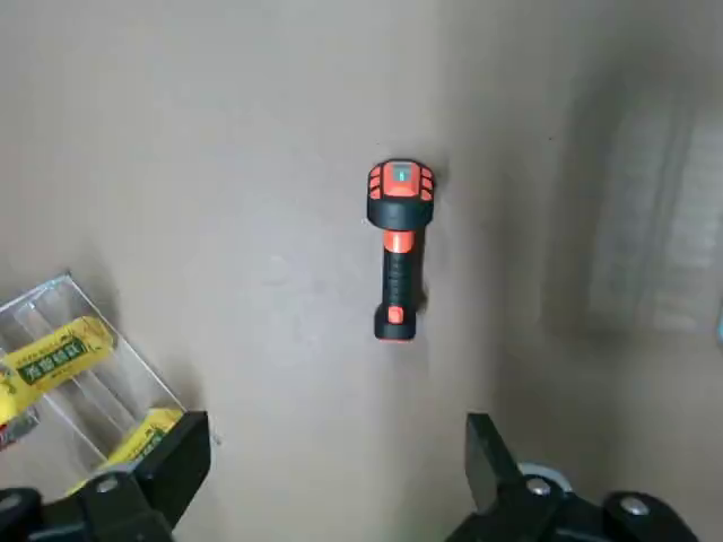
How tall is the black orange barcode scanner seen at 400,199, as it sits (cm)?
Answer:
I'd say 9.0 centimetres.
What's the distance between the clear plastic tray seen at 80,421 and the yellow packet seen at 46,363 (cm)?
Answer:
Somewhere around 18.8 centimetres.
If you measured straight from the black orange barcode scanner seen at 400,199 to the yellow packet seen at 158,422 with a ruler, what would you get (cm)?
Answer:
42.4 centimetres or so.
